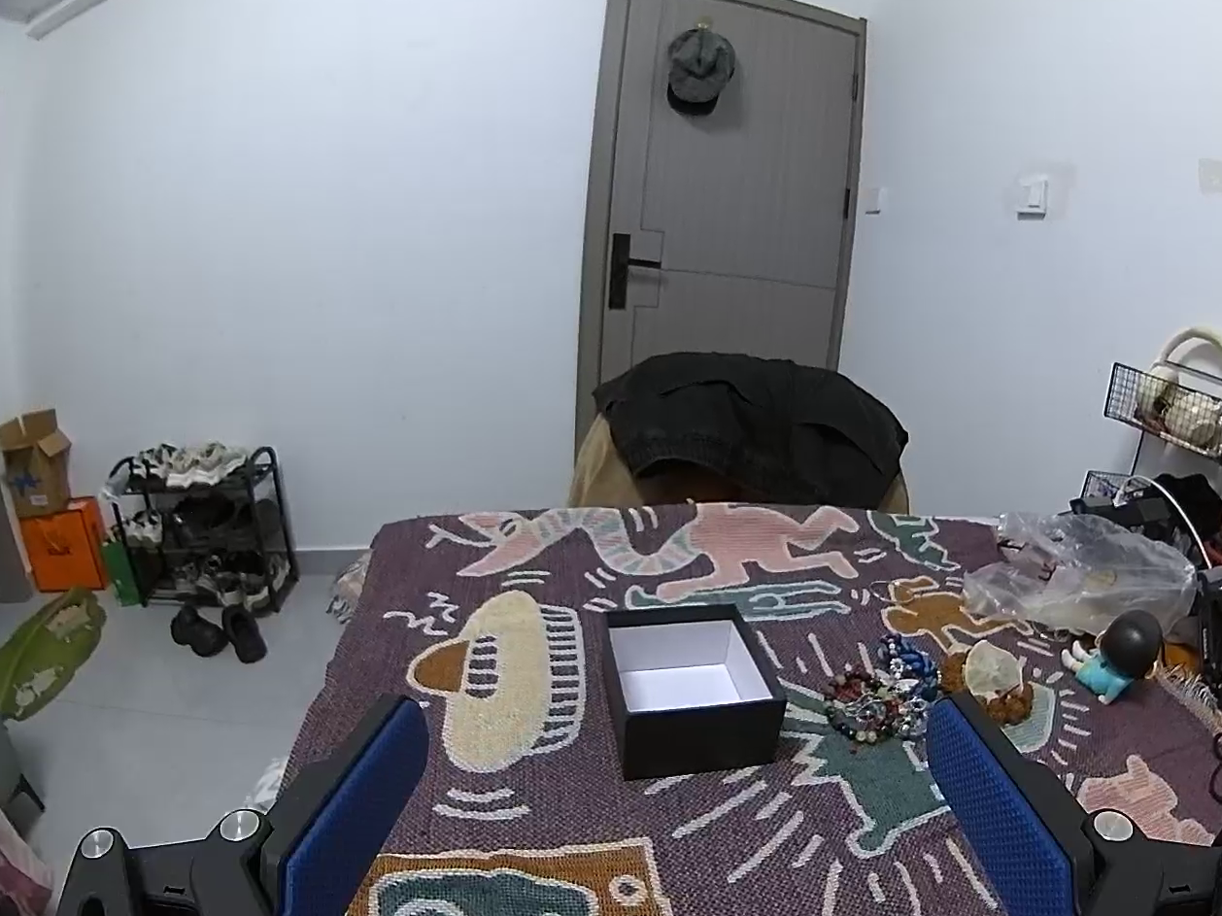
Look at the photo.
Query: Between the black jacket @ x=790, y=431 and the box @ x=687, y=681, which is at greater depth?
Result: the black jacket
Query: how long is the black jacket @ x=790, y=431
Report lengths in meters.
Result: approximately 0.492 meters
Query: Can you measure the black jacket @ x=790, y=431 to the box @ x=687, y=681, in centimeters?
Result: approximately 54.0 centimeters
